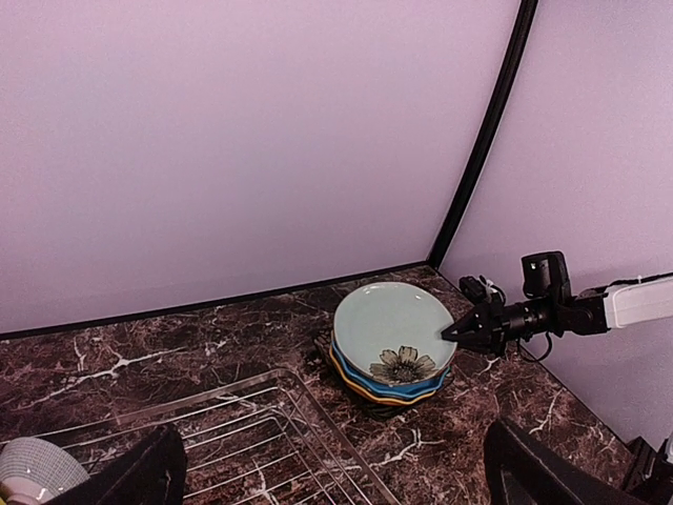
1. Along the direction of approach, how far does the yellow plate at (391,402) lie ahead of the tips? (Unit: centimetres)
Around 29.3 centimetres to go.
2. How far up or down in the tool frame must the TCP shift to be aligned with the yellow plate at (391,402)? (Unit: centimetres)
The gripper should go 30.3 centimetres down.
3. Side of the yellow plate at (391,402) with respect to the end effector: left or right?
From what I can see, right.
